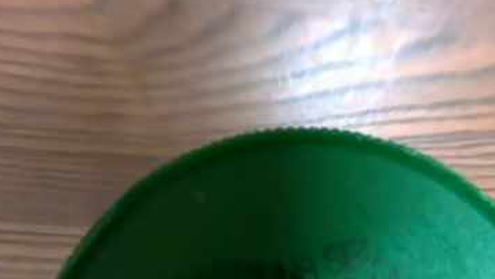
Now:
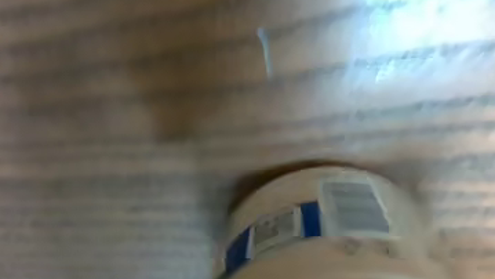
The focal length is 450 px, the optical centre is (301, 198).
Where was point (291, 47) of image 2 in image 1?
[307, 84]
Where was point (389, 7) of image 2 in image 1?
[353, 64]
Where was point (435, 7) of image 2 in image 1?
[374, 64]
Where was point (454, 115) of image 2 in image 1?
[388, 117]
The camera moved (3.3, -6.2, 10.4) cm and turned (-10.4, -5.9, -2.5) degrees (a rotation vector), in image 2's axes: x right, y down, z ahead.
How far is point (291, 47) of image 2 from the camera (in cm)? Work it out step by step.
Match in image 1: (307, 84)
Lens distortion: small
Without the rotation = (307, 84) rotated by (10.4, 5.9, 2.5) degrees = (363, -8)
Parallax in x = 363 − 291 = 72 px
Pixels from centre = 363 − 301 = 62 px
Depth = (focal length × move right − pixels from centre × move ahead) ÷ parallax = (450 × 3.3 − 62 × 10.4) ÷ 72 = (1485 − 644.8) ÷ 72 = 840.2 ÷ 72 = 11.7 cm
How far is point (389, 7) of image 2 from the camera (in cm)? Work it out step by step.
Match in image 1: (353, 64)
Lens distortion: small
Without the rotation = (353, 64) rotated by (10.4, 5.9, 2.5) degrees = (415, -31)
Parallax in y = -31 − 7 = -38 px
Pixels from centre = -31 − 198 = -229 px
Depth = (focal length × move down − pixels from centre × move ahead) ÷ parallax = (450 × (-6.2) − (-229) × 10.4) ÷ (-38) = (-2790 − (-2381.6)) ÷ (-38) = -408.4 ÷ (-38) = 10.7 cm
